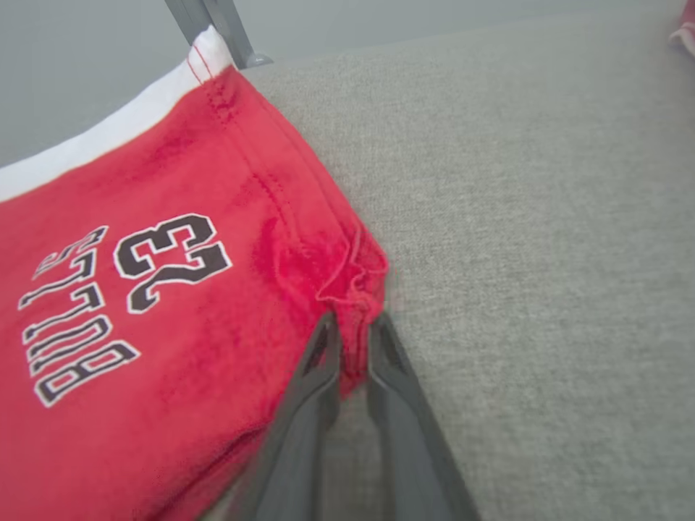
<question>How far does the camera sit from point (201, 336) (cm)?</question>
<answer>In camera coordinates, point (201, 336) has a depth of 9.2 cm.</answer>
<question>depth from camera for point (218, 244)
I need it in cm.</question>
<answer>In camera coordinates, point (218, 244) has a depth of 11.0 cm.</answer>
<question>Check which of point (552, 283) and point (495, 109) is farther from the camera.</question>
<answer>Looking at point (552, 283) and point (495, 109), the one further back is point (495, 109).</answer>
